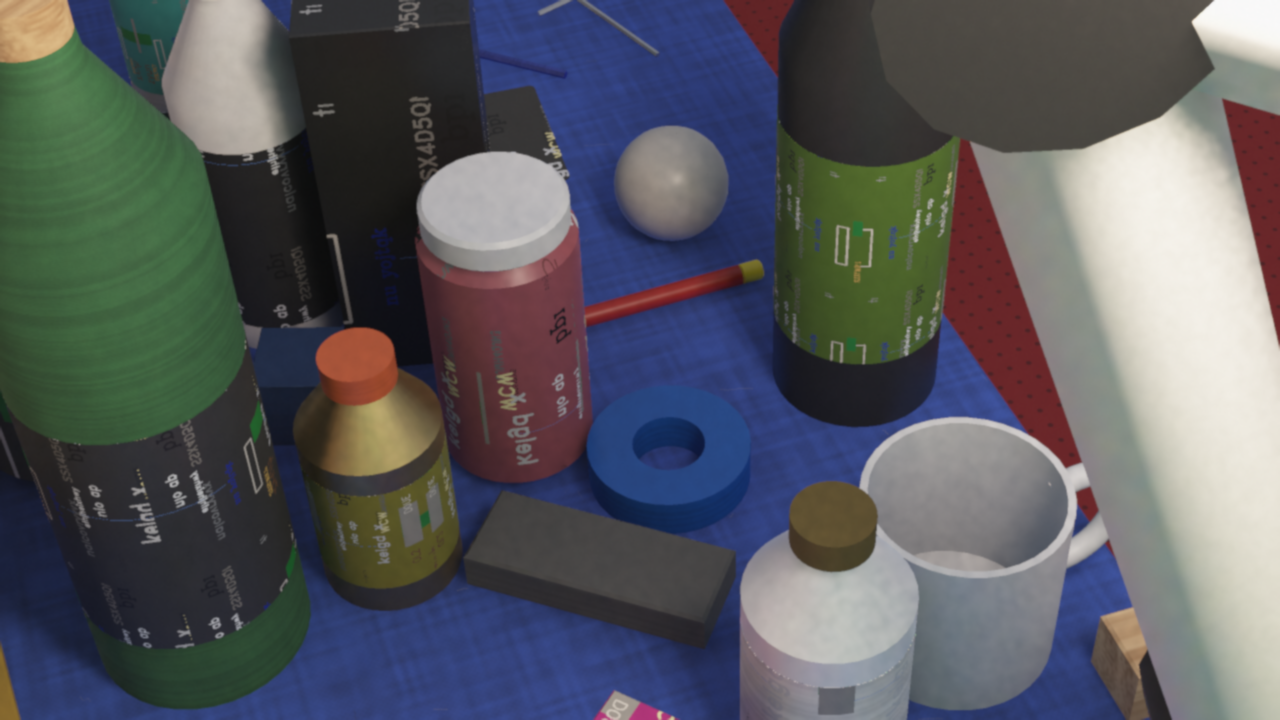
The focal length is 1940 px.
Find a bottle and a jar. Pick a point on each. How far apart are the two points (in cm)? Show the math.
Bottle: pixel (377, 476), depth ≈ 75.6 cm
Jar: pixel (505, 315), depth ≈ 78.5 cm
Offset in the image plane ≈ 7.9 cm
Depth offset = 78.5 - 75.6 = 2.9 cm
Total distance = sqrt(offset in the image plane^2 + depth offset^2) = sqrt(7.9^2 + 2.9^2) = 8.4 cm
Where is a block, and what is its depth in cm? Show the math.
Position in the image: (601, 568)
Edge pixels: (477, 533), (724, 601)
Size in the image = sqrt((724 - 477)^2 + (601 - 533)^2) = 256 px
Actual size ≈ 10.8 cm
Depth = focal length * actual size / size in the image = 1940 * 10.8 / 256 = 81.8 cm
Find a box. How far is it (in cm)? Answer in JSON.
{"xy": [385, 141], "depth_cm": 82.5}
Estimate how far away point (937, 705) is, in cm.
76.7
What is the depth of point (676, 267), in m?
0.962
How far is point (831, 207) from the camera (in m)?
0.795
